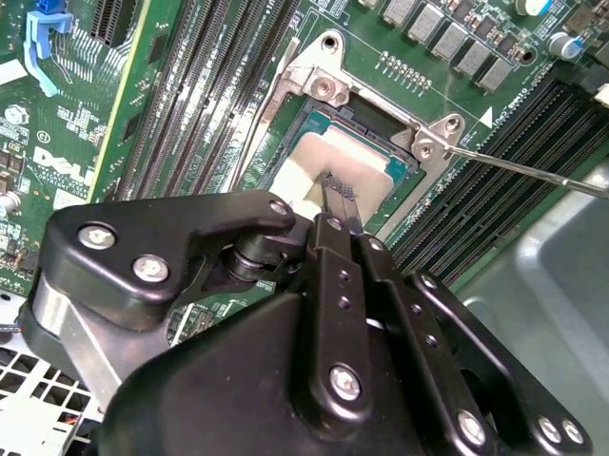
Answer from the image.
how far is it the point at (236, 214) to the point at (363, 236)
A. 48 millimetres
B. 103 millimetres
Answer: A.
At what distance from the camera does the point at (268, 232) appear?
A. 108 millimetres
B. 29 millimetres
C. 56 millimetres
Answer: A.
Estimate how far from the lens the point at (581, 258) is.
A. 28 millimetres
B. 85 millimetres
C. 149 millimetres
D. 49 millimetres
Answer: C.
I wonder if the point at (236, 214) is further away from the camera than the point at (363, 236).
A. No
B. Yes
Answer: A.
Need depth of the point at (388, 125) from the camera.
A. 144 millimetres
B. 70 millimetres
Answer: A.
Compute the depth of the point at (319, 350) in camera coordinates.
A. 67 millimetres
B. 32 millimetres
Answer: A.
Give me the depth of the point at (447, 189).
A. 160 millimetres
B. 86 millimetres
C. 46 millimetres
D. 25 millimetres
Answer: A.
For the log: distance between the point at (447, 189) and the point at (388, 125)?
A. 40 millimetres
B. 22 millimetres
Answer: A.
